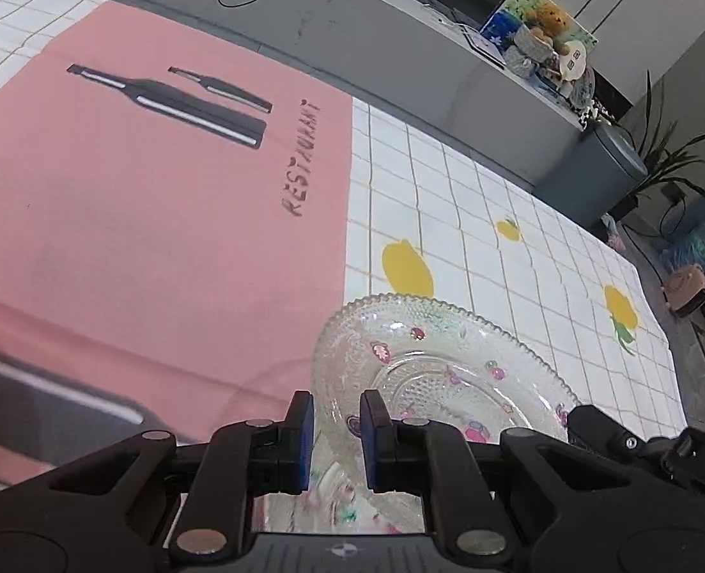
In this picture, how far from the camera is the surface at (x=18, y=127) in metres?
=> 0.257 metres.
In this picture, how far from the camera is the surface at (x=433, y=26) in metres?
=> 1.312 metres.
In this picture, how far from the camera is the surface at (x=575, y=96) in metres?
=> 1.595 metres.
